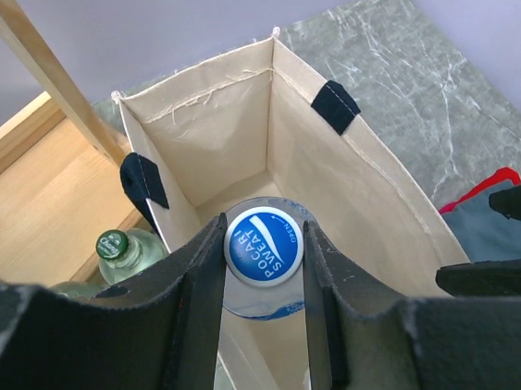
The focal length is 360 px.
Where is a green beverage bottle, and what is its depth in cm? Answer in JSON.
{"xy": [128, 251], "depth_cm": 32.1}
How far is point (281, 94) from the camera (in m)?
0.33
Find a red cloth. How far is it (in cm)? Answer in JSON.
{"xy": [503, 173], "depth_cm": 51.4}
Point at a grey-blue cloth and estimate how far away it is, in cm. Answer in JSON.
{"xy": [489, 237], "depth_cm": 46.6}
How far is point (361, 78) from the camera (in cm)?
62.4
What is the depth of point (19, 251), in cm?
45.8
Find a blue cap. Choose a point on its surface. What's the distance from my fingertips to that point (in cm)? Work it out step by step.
Where the fingertips would meet: pixel (267, 227), depth ≈ 14.9 cm
Blue cap: pixel (263, 244), depth ≈ 12.8 cm
Forward = object depth - fingertip depth = 12.8 - 14.9 = -2.1 cm
Right of the fingertips ≈ -0.1 cm
Down from the fingertips ≈ 0.3 cm
Distance = √(forward² + right² + down²) = √((-2.1)² + (-0.1)² + 0.3²) = 2.1 cm
